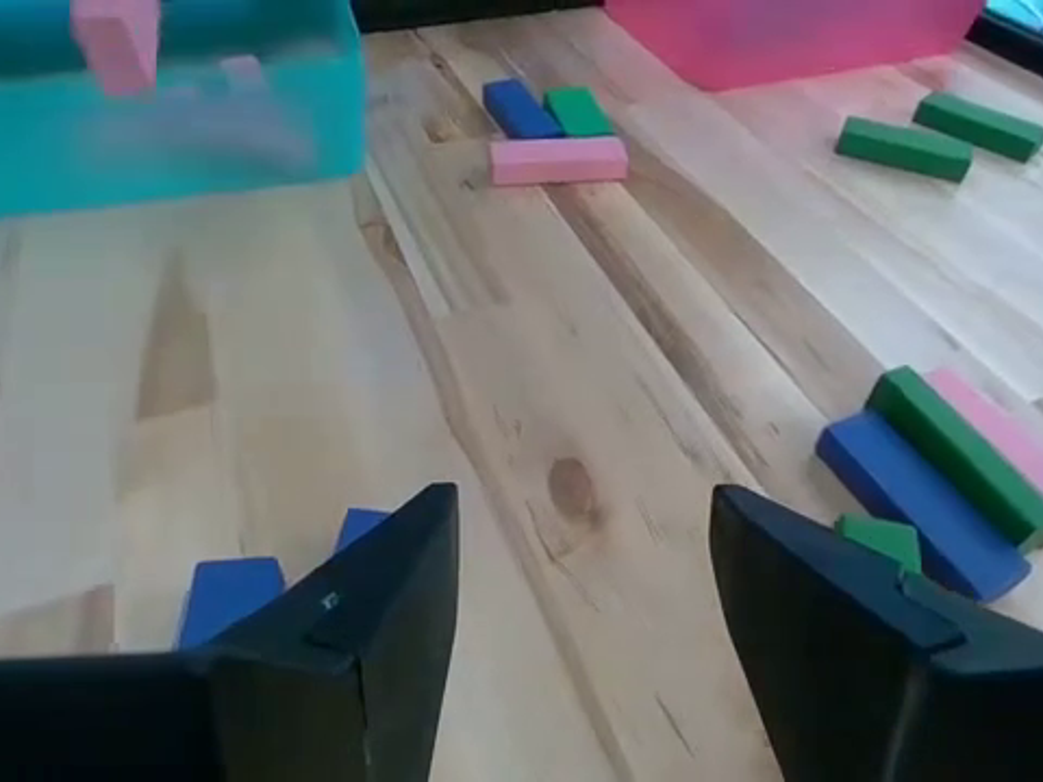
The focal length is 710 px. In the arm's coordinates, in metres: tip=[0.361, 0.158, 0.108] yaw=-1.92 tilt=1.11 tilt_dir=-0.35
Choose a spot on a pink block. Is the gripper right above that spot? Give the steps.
Pink block: pixel (1035, 463)
Going straight down, the gripper lands at: (577, 749)
Error right in the image ~ 0.164 m
Error up in the image ~ 0.088 m
Image right, in the arm's axes = (cos(yaw), sin(yaw)) = (cos(-1.92), sin(-1.92)) = (-0.342, -0.940)
Image up, in the arm's axes = (-sin(yaw), cos(yaw)) = (0.940, -0.342)
Move = error right * image right + error up * image up = 0.164 * (-0.342, -0.940) + 0.088 * (0.940, -0.342) = (0.027, -0.184) m
New position = tip + move = (0.361, 0.158) + (0.027, -0.184) = (0.388, -0.026) m
Distance to move = sqrt(0.027**2 + (-0.184)**2) = 0.186 m
Lined up (within 0.02 m)? 0.186 >= 0.02, so no
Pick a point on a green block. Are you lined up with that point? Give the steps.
Green block: pixel (920, 413)
Going straight down, the gripper lands at: (577, 749)
Error right in the image ~ 0.127 m
Error up in the image ~ 0.107 m
Image right, in the arm's axes = (cos(yaw), sin(yaw)) = (cos(-1.92), sin(-1.92)) = (-0.342, -0.940)
Image up, in the arm's axes = (-sin(yaw), cos(yaw)) = (0.940, -0.342)
Move = error right * image right + error up * image up = 0.127 * (-0.342, -0.940) + 0.107 * (0.940, -0.342) = (0.057, -0.156) m
New position = tip + move = (0.361, 0.158) + (0.057, -0.156) = (0.418, 0.002) m
Distance to move = sqrt(0.057**2 + (-0.156)**2) = 0.166 m
Lined up (within 0.02 m)? 0.166 >= 0.02, so no
